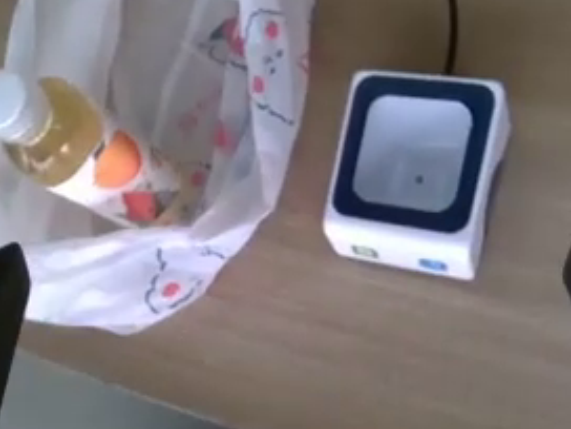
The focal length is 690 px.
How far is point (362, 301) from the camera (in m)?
0.47
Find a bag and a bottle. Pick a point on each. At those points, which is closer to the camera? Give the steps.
Bag: pixel (166, 5), depth ≈ 56.3 cm
Bottle: pixel (82, 156), depth ≈ 42.6 cm
Comparison: 42.6 < 56.3
Closer: bottle
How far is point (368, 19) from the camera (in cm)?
51.0
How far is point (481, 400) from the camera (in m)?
0.43
